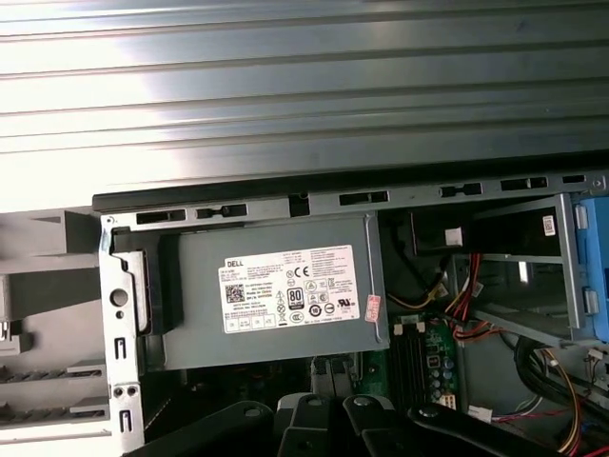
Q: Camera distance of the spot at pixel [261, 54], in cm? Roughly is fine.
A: In camera coordinates, the spot at pixel [261, 54] has a depth of 38 centimeters.
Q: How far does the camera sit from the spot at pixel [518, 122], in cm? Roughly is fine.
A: The distance from the camera to the spot at pixel [518, 122] is 38 centimeters.
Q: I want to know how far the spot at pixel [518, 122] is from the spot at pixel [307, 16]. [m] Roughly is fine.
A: distance from the spot at pixel [518, 122] to the spot at pixel [307, 16] is roughly 0.24 meters
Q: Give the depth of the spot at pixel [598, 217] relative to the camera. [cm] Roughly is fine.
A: The spot at pixel [598, 217] has a depth from the camera of 21 centimeters.
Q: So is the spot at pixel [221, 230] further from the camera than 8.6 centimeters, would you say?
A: yep
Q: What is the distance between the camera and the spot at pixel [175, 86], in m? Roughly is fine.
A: The spot at pixel [175, 86] sits 0.38 meters from the camera.
